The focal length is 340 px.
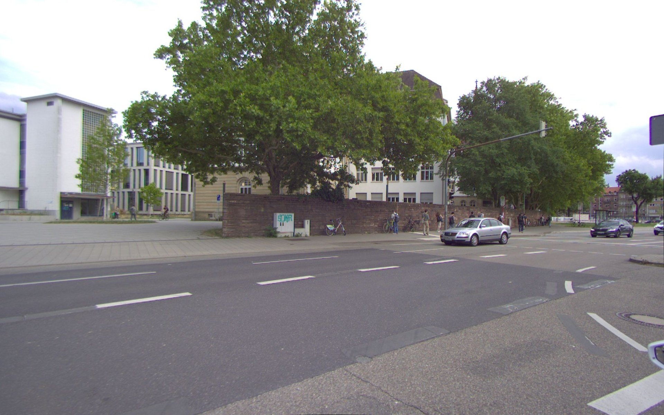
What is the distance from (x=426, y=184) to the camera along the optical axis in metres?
46.4

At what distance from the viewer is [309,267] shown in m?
8.84

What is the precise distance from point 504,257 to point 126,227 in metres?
19.3

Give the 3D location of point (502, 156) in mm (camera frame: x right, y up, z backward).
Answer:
(17354, 5305, -35118)

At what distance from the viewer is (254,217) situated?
1900 cm

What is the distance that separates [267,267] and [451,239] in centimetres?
1293

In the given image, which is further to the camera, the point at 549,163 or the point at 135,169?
the point at 135,169

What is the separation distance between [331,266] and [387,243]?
7556mm

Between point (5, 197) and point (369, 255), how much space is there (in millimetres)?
46168

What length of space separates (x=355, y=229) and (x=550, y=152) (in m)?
24.9

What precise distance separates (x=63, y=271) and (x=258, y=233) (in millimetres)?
10540

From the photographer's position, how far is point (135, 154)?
61.7m

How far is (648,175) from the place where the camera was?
228 feet

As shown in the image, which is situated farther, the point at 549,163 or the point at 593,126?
the point at 593,126

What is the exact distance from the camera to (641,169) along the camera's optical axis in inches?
2725

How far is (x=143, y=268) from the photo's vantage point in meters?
8.48

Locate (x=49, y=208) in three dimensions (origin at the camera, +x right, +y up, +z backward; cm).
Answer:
(-3042, 13, -3637)

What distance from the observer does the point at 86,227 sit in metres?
18.6

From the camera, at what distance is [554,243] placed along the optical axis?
16.2 metres

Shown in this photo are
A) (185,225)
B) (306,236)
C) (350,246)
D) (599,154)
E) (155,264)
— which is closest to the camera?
(155,264)

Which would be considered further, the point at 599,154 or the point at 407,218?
the point at 599,154

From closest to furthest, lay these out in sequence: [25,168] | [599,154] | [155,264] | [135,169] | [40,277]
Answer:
[40,277] → [155,264] → [25,168] → [599,154] → [135,169]

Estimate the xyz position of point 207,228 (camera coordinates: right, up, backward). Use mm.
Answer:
(-7441, -1047, -19954)
